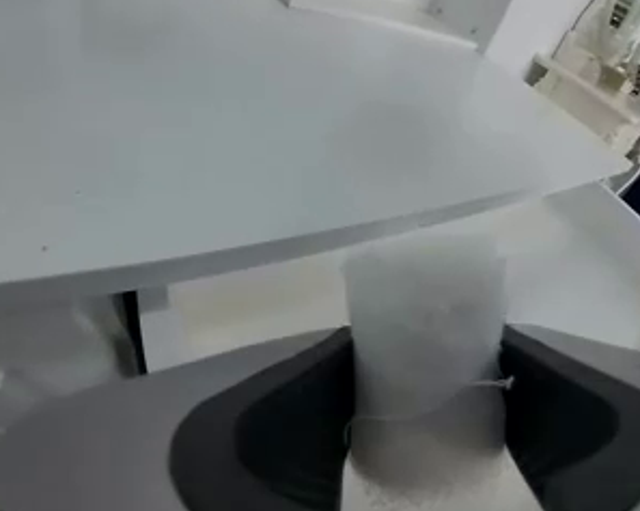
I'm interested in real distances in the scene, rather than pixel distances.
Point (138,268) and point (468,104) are 32.6 cm apart.
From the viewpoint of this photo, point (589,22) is 74.5 cm away.
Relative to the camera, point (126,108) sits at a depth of 17.8 cm.
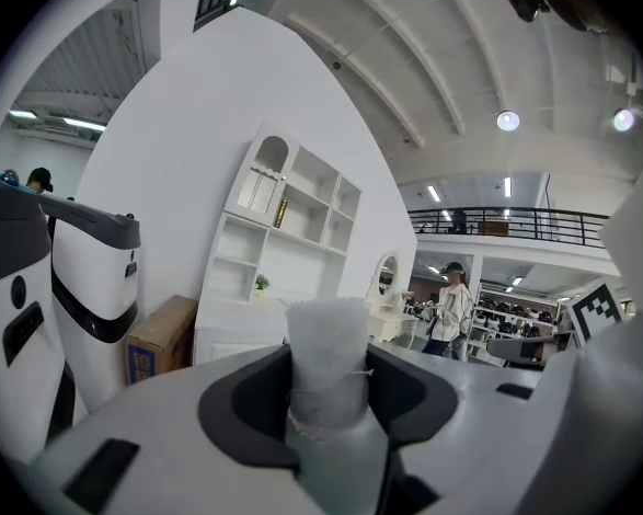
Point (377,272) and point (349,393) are 213.4 cm apart.
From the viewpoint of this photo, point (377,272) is 208.6 cm away.
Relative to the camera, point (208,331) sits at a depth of 54.4 cm.
